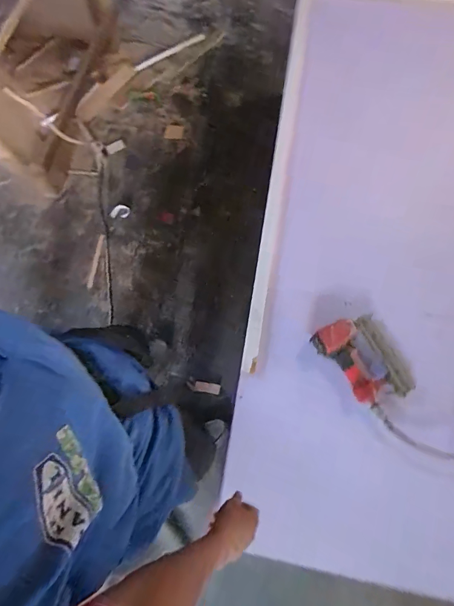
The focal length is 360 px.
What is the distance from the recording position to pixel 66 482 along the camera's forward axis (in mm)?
246

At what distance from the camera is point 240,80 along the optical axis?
1.758 meters

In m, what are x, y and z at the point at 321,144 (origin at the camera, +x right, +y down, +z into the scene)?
(0.523, -0.878, 1.950)

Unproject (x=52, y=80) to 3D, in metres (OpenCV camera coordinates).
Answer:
(-0.881, -1.125, 1.736)

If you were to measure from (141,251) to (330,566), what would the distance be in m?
1.245

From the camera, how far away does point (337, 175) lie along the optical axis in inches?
74.09

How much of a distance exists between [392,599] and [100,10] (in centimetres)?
302.8

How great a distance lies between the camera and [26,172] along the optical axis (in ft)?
4.567

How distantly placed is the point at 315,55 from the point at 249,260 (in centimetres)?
97.4

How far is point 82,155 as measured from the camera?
62.15 inches

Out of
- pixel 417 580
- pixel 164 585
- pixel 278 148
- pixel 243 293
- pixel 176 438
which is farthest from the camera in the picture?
pixel 278 148

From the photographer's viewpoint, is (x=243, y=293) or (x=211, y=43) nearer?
(x=243, y=293)

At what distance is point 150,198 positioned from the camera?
1622 mm

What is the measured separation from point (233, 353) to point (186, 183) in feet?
2.675

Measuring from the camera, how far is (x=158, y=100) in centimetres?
172.6

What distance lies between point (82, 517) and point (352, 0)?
1.688 m

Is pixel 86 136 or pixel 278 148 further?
pixel 278 148

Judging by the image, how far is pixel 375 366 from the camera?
2.940 ft

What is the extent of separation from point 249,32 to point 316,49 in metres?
0.482

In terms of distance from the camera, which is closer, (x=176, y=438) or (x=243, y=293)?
(x=176, y=438)

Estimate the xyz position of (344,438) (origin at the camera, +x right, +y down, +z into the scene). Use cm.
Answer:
(30.2, 34.4, 95.8)

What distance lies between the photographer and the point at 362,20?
1.342 m

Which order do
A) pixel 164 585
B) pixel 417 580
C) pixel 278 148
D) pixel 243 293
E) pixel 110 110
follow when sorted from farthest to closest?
pixel 278 148
pixel 110 110
pixel 243 293
pixel 417 580
pixel 164 585
